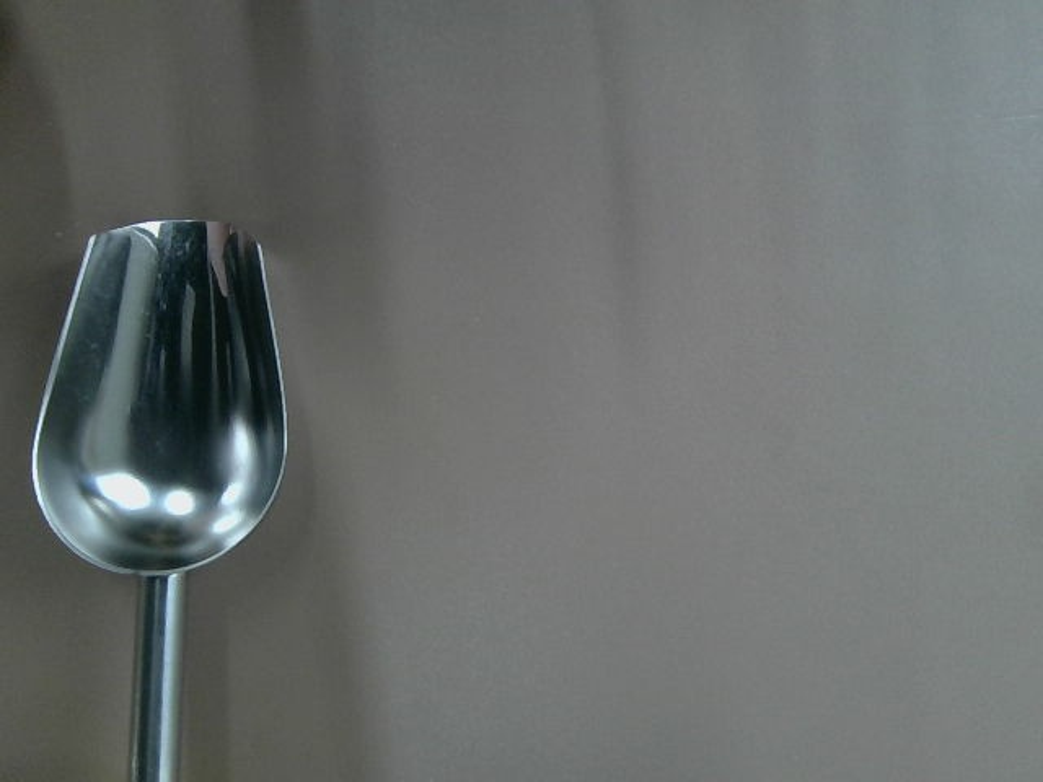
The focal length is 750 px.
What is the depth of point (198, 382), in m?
0.31
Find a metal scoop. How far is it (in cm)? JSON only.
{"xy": [165, 399], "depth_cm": 30.7}
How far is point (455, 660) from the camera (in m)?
0.35
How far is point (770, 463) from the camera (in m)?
0.35
